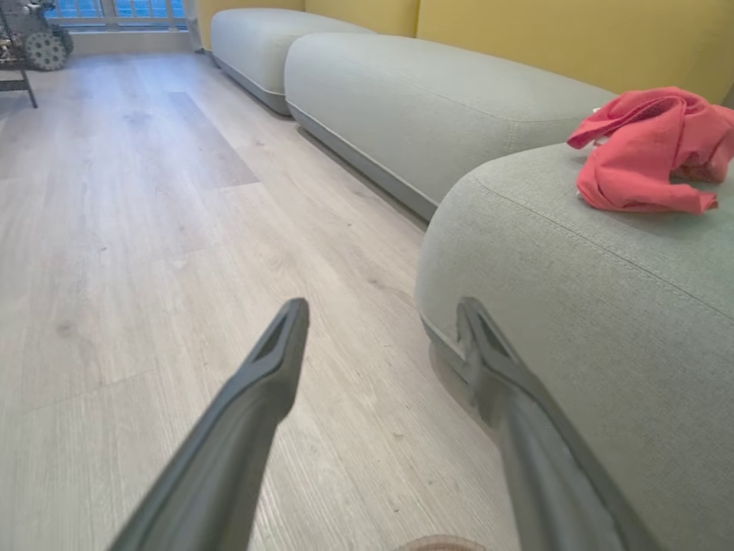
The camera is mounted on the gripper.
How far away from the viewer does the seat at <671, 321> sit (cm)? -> 28.8cm
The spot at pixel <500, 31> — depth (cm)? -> 123.7cm
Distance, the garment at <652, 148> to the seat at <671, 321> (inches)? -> 6.5in
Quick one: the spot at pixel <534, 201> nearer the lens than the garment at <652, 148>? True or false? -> False
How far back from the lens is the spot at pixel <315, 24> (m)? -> 1.659m
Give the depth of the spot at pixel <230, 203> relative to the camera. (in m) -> 1.055m
